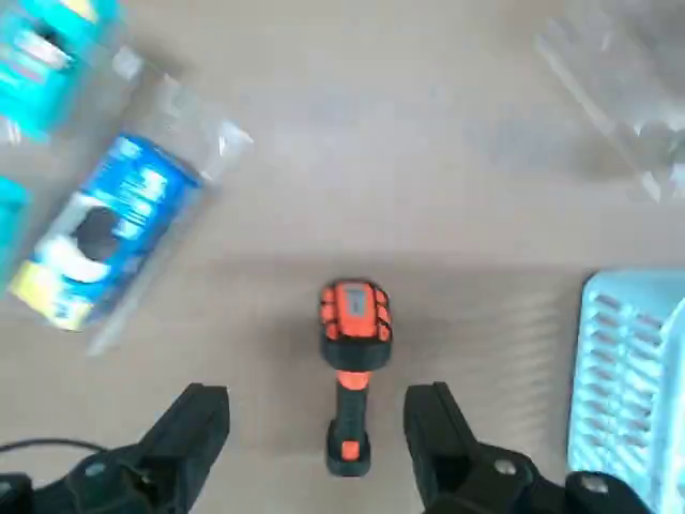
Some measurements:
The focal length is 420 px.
[INFO] d(the surface at (136, 347), the surface at (457, 201)) (centimeters): 39.5
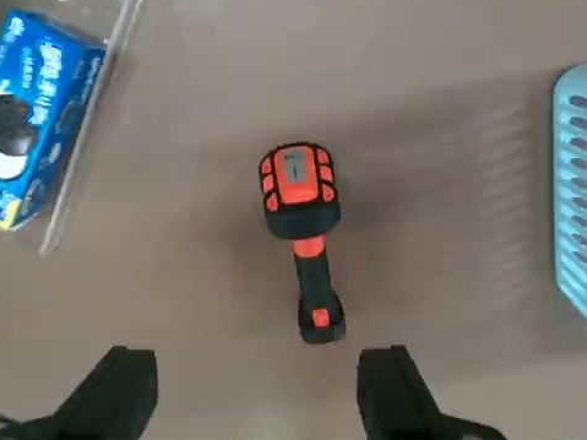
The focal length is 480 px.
[INFO] d(the surface at (447, 235), the surface at (501, 175)) (centimeters): 8.5
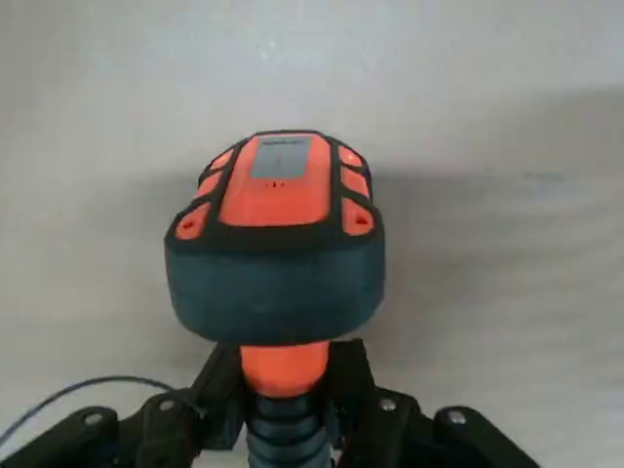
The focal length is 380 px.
[INFO] d(the surface at (36, 249), the surface at (79, 398)) (centimeters): 9.6
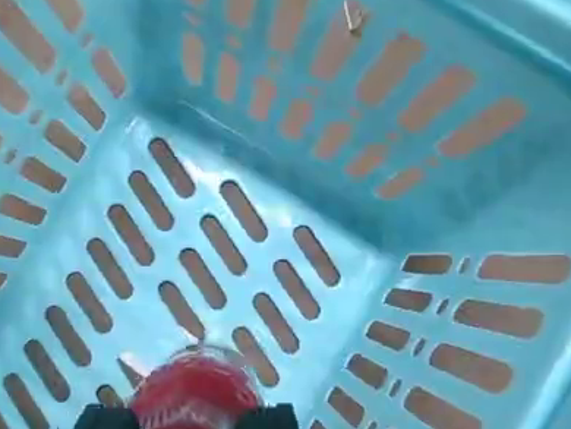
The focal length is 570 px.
[INFO] d(the surface at (475, 112), the surface at (344, 122)) (centimeters): 6.3
